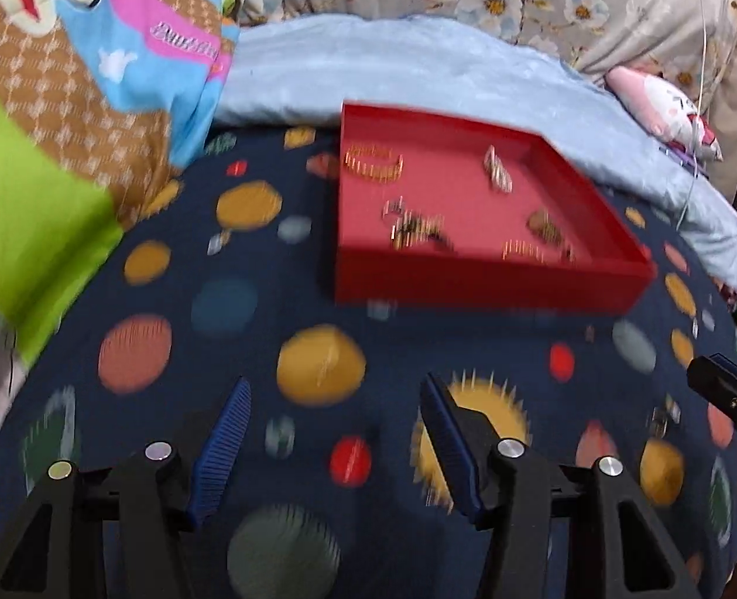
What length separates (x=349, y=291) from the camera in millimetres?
211

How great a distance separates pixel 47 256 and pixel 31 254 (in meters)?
0.014

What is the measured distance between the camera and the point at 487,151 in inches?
14.98

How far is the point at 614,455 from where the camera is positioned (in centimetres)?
16.8

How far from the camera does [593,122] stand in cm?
57.3

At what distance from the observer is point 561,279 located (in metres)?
0.206

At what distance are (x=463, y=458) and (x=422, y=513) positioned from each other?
0.088m

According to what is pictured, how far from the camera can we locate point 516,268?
197 millimetres

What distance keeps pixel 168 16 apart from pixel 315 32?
46.5 centimetres

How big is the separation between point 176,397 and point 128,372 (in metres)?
0.035

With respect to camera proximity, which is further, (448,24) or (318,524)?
(448,24)

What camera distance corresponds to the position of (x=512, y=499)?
0.061 meters

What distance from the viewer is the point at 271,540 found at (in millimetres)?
126

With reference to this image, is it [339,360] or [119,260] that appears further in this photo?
[119,260]

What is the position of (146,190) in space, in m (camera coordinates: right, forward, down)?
(-0.200, 0.270, -0.099)

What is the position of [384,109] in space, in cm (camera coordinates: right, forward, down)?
(2.1, 34.4, -20.0)

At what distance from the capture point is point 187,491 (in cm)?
6.2

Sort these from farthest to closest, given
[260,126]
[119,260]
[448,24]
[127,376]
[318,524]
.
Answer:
[448,24]
[260,126]
[119,260]
[127,376]
[318,524]

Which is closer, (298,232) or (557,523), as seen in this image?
(557,523)

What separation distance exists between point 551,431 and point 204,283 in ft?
0.758

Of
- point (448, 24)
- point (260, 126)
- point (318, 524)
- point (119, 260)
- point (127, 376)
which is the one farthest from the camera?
point (448, 24)

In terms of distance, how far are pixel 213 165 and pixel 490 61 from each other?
31.68 inches

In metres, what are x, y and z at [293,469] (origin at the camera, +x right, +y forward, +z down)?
(-0.033, 0.150, 0.078)
